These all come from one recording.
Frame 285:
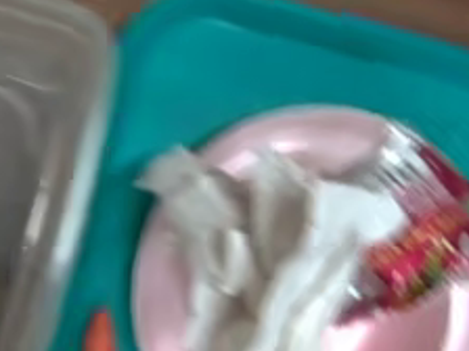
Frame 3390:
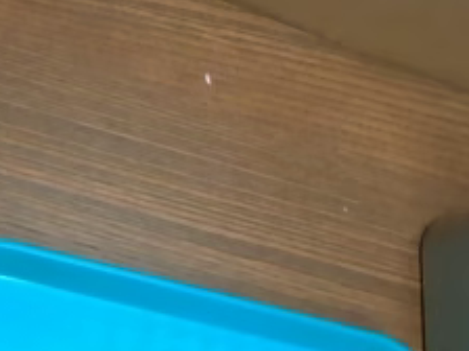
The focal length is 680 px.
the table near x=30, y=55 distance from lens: 37.5 cm
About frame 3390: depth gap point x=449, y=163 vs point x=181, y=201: 12.0 cm
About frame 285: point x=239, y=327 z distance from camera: 27.6 cm
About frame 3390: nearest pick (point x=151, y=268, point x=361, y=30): point x=151, y=268
